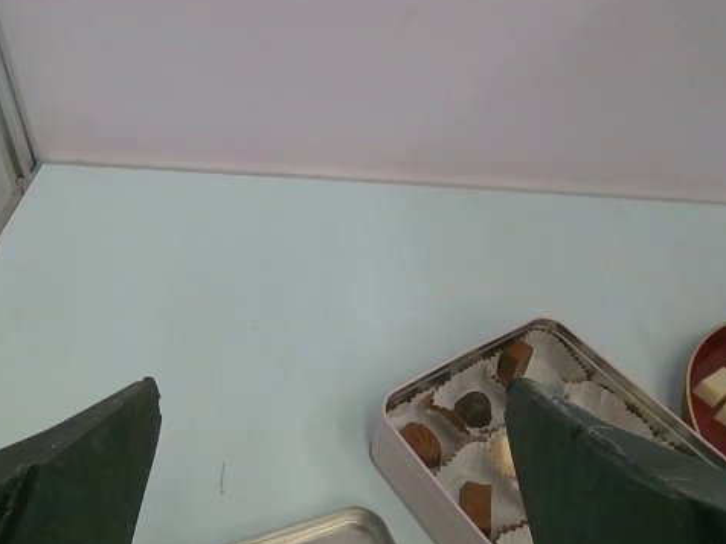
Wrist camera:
To slide the brown chunk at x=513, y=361 away from the centre of the photo, which side of it should you push on, right or left? Format: JSON

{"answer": "left"}

Imagine arms parked at each side of the frame. Which arm, left or right, would need to stretch less to reach the brown chunk? Format: JSON

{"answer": "right"}

